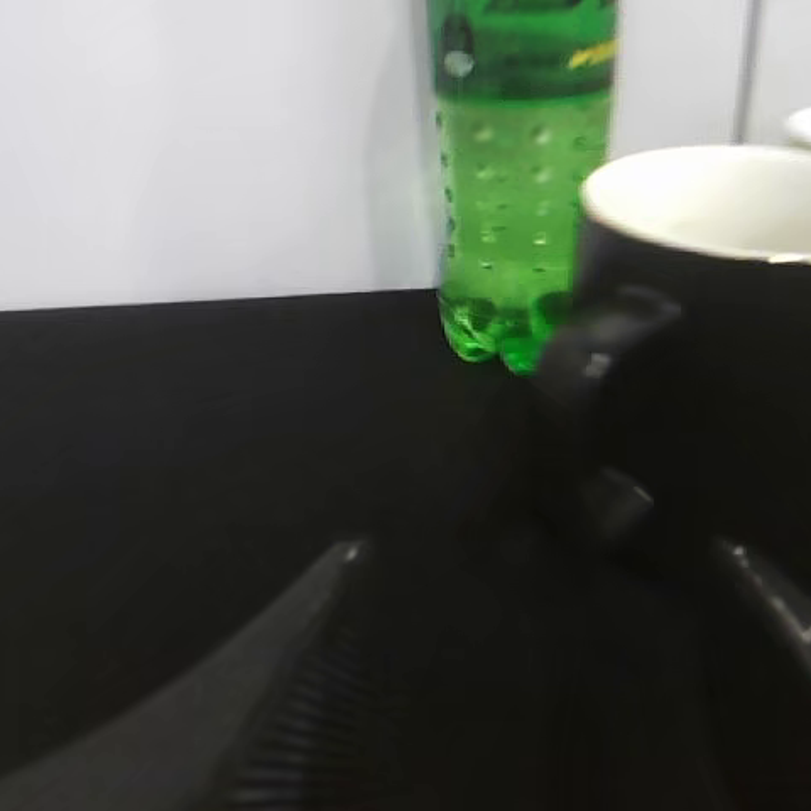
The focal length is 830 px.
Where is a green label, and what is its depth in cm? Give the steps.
Position in the image: (497, 49)
Edges: (433, 48), (615, 48)
Size in the image = 615 - 433 = 182 px
Real size ≈ 5.3 cm
Distance from the camera = focal length · real size / size in the image = 830 · 5.3 / 182 = 24.2 cm
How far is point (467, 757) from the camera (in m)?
0.15
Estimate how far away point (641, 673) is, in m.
0.17
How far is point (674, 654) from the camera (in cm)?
17.4
